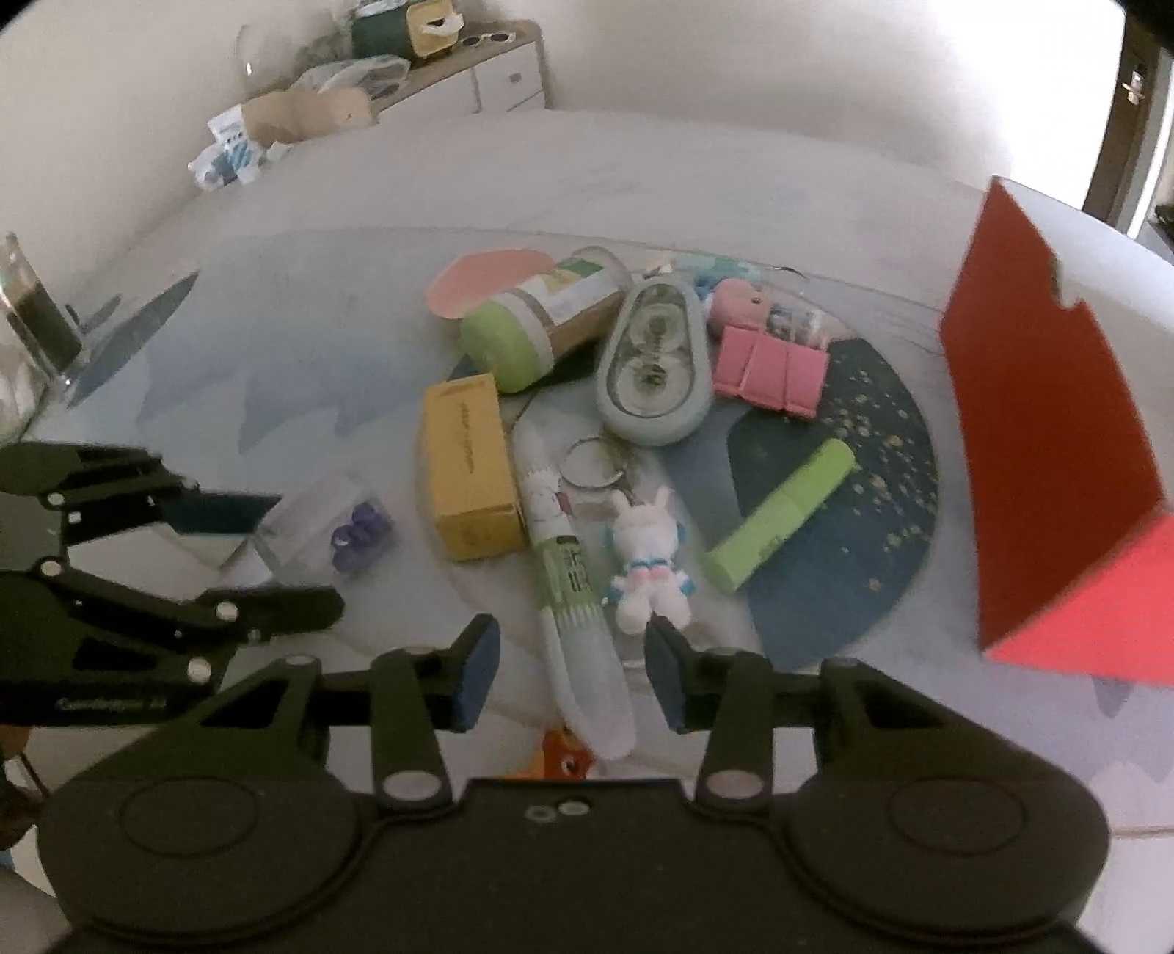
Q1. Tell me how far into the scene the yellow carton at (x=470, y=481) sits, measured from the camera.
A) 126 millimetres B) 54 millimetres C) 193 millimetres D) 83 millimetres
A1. C) 193 millimetres

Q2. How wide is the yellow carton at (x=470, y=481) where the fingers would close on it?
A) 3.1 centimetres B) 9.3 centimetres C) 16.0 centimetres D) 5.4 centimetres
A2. A) 3.1 centimetres

